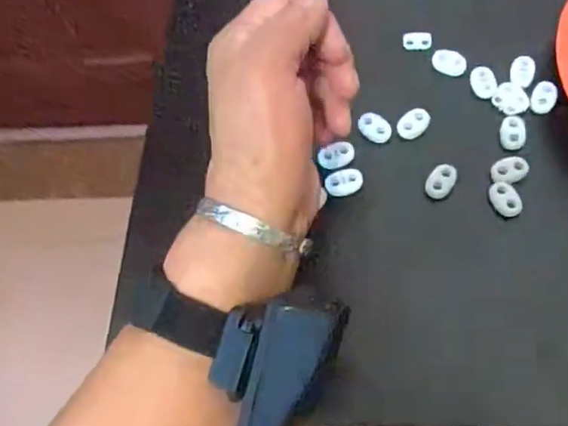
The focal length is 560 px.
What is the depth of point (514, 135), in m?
0.34
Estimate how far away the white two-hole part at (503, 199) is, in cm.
32.5
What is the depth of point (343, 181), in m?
0.33
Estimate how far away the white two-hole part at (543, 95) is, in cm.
34.7
